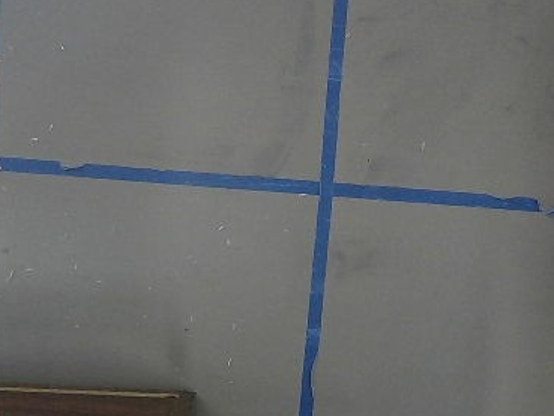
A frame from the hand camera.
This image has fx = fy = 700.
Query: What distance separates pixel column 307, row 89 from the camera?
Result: roughly 501 millimetres
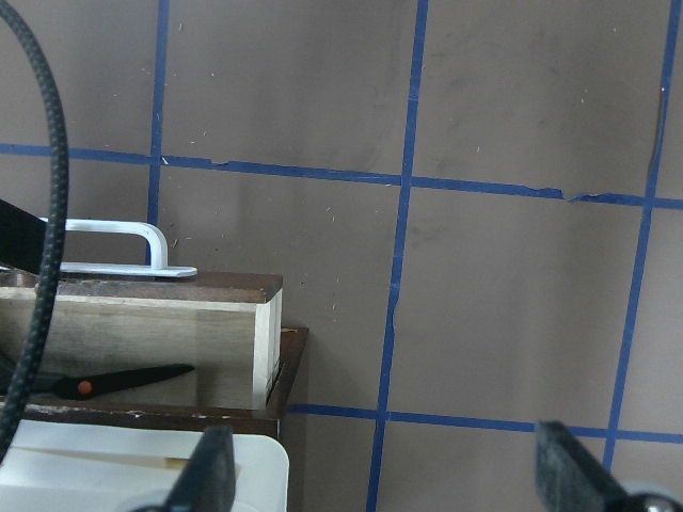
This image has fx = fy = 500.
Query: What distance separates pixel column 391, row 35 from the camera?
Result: roughly 465 millimetres
